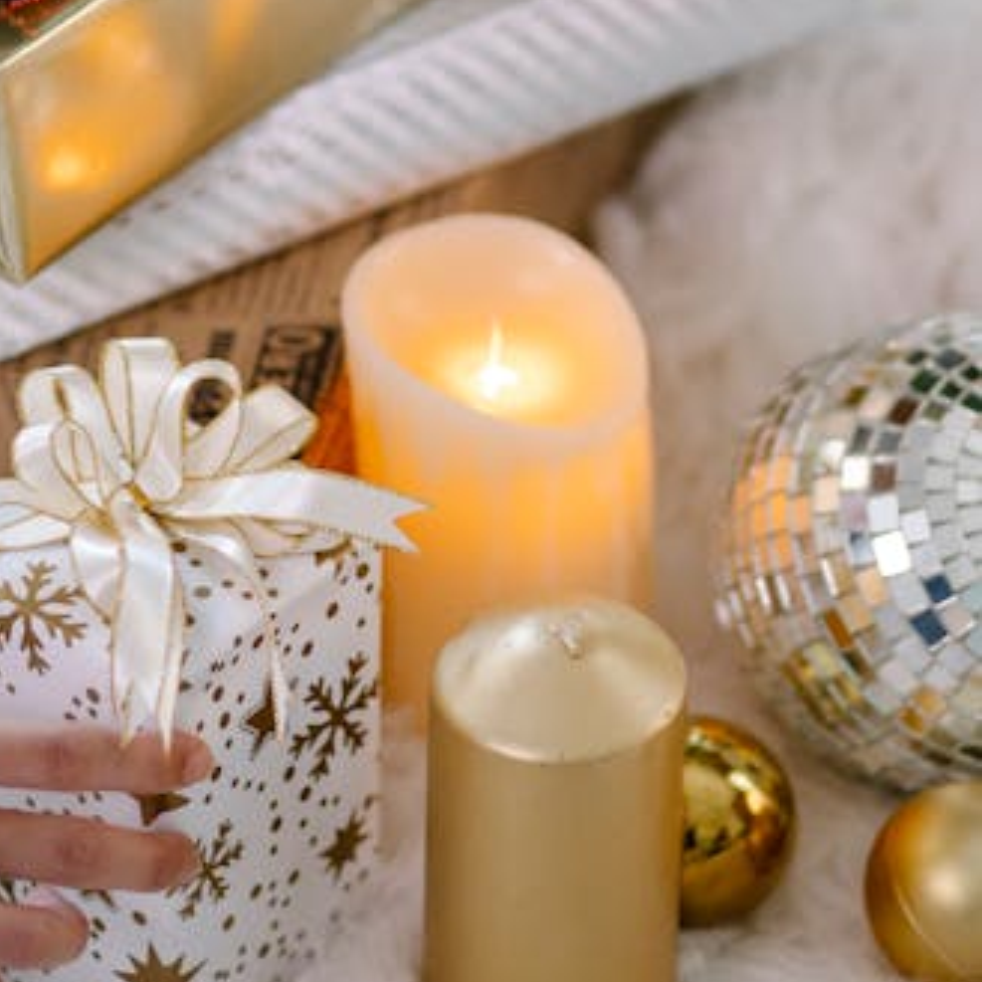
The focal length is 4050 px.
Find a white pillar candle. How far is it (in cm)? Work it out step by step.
Location: (499, 428)
Edges: (422, 714), (488, 213)
Size in pixels = sqrt((488 - 422)^2 + (714 - 213)^2) = 505 px
Actual size ≈ 14.9 cm
Distance = focal length * actual size / size in pixels = 4050 * 14.9 / 505 = 119.5 cm
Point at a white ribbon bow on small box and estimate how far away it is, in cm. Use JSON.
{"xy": [165, 499], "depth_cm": 109.2}
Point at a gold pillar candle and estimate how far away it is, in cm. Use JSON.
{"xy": [556, 846], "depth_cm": 106.8}
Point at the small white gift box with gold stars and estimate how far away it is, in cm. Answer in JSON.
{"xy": [180, 643], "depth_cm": 106.5}
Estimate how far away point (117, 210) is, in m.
1.267
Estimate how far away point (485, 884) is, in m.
1.086
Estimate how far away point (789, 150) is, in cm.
140.0
